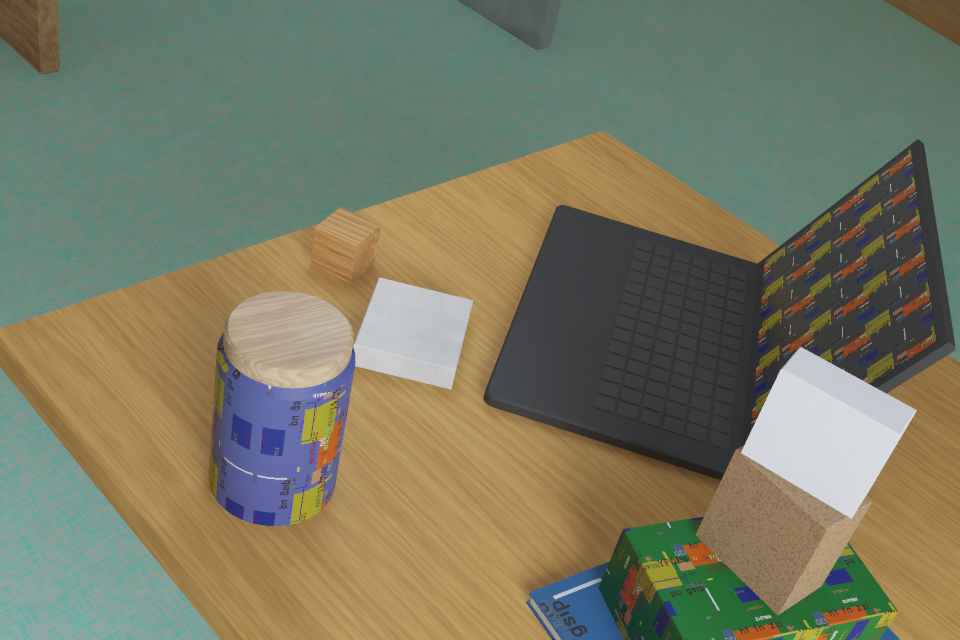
Query: How far is the box @ (774, 533) from the jar @ (280, 407)?
Result: 306mm.
Query: which is deeper the jar @ (280, 407) or the cube @ (345, 245)
Result: The cube.
Query: Estimate the camera's range to the laptop @ (721, 321).
Result: 1024mm.
Query: I need to know which of pixel (267, 306) and pixel (527, 242) is farther from the camera.
Result: Pixel (527, 242).
Query: Does pixel (502, 134) lie farther from the camera than the box @ (774, 533)?
Result: Yep.
Query: What is the depth value of pixel (203, 240)?
Result: 2002mm.
Query: Depth comparison between pixel (878, 14) and pixel (766, 507): which is farther?
Result: Pixel (878, 14).
Query: the depth at pixel (555, 582)?
Result: 753mm.
